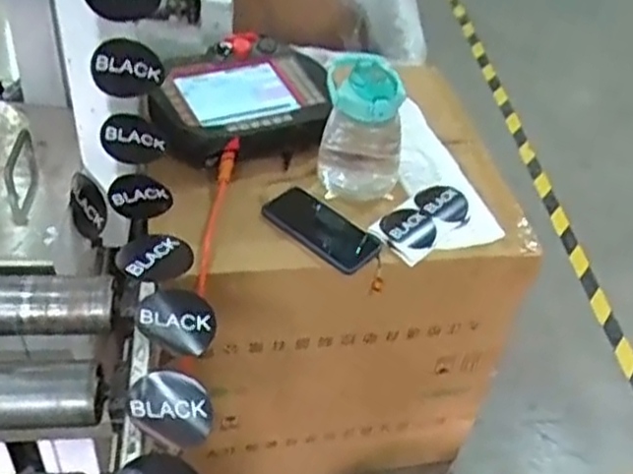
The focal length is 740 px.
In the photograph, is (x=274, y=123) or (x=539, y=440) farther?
(x=539, y=440)

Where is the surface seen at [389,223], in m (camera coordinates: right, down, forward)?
(0.104, -0.019, 1.046)

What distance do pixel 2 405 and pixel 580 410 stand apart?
1.29m

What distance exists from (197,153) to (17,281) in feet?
1.30

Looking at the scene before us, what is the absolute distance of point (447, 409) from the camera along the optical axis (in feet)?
4.28

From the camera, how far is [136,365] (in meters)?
0.67

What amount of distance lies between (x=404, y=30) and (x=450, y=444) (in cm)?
94.3

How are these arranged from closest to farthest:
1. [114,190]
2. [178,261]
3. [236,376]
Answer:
[178,261]
[114,190]
[236,376]

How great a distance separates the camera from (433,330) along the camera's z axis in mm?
1128

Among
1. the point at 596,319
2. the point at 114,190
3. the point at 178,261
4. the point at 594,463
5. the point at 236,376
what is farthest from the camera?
the point at 596,319

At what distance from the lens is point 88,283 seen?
74.1 centimetres

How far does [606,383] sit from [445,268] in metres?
0.81

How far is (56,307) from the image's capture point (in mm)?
722

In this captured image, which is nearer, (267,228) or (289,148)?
(267,228)

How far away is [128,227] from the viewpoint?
3.181 feet

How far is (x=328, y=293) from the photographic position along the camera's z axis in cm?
98.9

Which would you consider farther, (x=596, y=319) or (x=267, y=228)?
(x=596, y=319)

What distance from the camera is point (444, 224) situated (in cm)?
107.4

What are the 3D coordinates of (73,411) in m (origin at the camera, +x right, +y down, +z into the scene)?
(-0.211, 0.152, 0.647)

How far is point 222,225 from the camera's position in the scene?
1.05 m

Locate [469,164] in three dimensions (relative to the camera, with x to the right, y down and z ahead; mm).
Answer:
(252, -119, 1207)

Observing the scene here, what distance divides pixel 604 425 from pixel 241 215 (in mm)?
1009

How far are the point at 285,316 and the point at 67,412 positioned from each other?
407 mm
